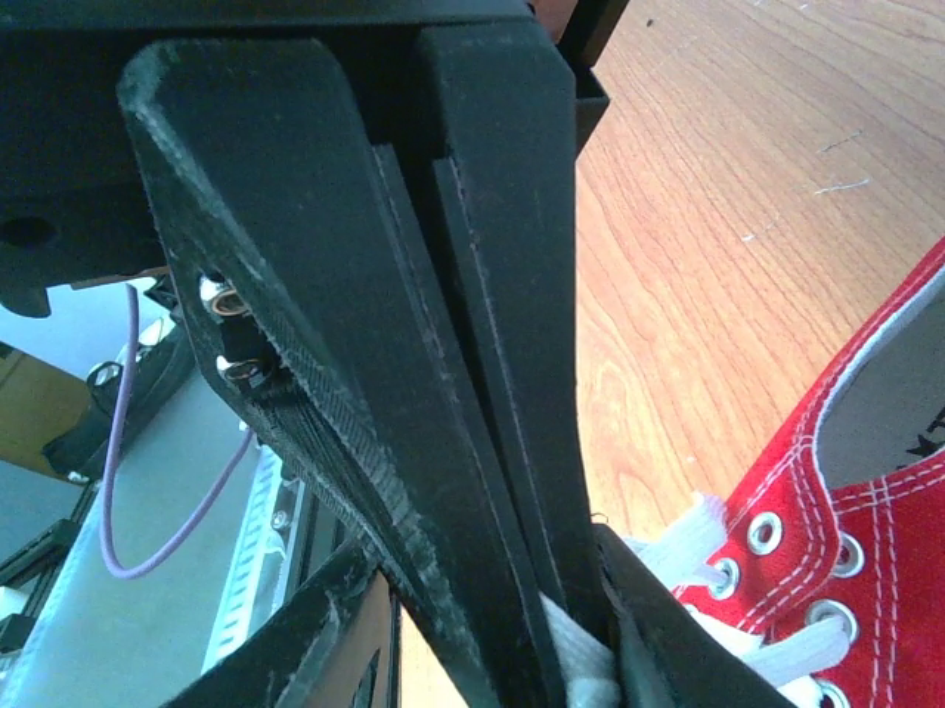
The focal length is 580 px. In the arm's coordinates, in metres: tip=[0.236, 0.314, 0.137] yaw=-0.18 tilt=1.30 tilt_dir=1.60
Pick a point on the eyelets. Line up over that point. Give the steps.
Eyelets: at (851, 556)
Going straight down, the gripper lands at: (479, 557)
Offset right in the picture ≈ 0.047 m
Offset up in the picture ≈ 0.016 m
Picture right, in the arm's axes = (cos(yaw), sin(yaw)) = (cos(-0.18), sin(-0.18)) = (0.984, -0.179)
Picture up, in the arm's axes = (-sin(yaw), cos(yaw)) = (0.179, 0.984)
Move = offset right × picture right + offset up × picture up = 0.047 × (0.984, -0.179) + 0.016 × (0.179, 0.984) = (0.049, 0.007) m
New position = tip + move = (0.236, 0.314) + (0.049, 0.007) = (0.285, 0.321) m
Distance to move = √(0.049² + 0.007²) = 0.049 m
Lined up before the move (within 0.02 m)? 0.049 ≥ 0.02, so no
